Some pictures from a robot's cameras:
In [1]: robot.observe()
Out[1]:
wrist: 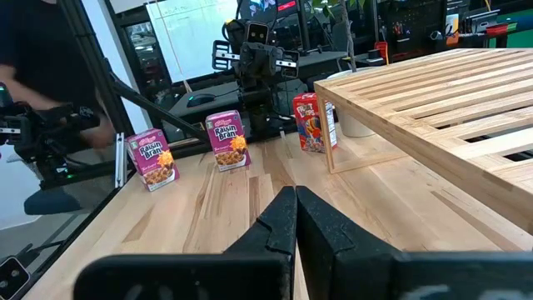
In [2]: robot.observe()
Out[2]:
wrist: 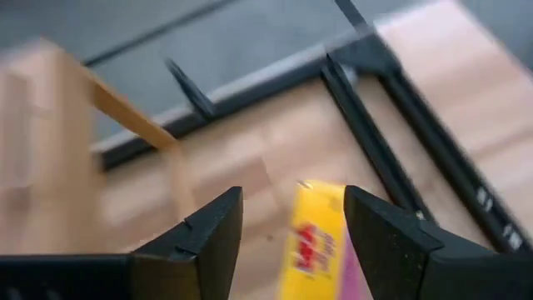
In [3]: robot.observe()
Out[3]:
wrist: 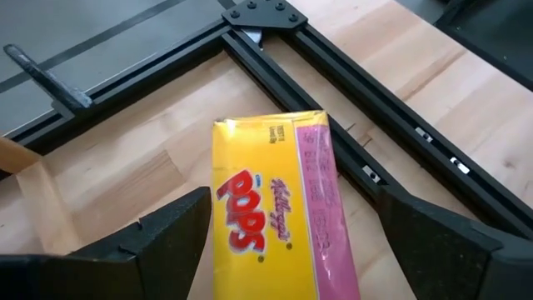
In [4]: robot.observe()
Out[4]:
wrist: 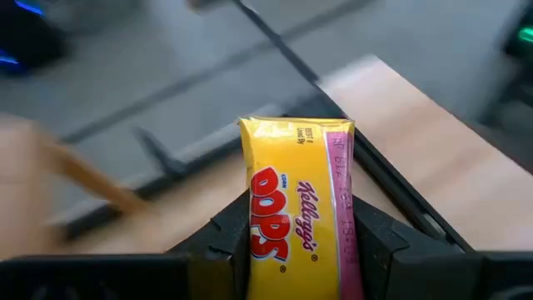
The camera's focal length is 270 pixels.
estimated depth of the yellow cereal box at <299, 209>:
7.5cm
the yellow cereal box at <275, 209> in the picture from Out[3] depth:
8.4cm
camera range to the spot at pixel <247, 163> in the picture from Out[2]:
30.0cm
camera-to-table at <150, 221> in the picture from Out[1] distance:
48.6cm
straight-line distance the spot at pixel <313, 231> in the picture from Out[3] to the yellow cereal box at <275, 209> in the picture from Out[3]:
1.3cm
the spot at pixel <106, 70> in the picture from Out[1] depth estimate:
69.2cm
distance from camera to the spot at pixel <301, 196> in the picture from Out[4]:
7.6cm
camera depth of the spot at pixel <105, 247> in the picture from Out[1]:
44.0cm
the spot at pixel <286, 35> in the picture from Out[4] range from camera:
173.5cm
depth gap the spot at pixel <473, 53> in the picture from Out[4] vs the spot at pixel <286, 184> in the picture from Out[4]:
129.4cm
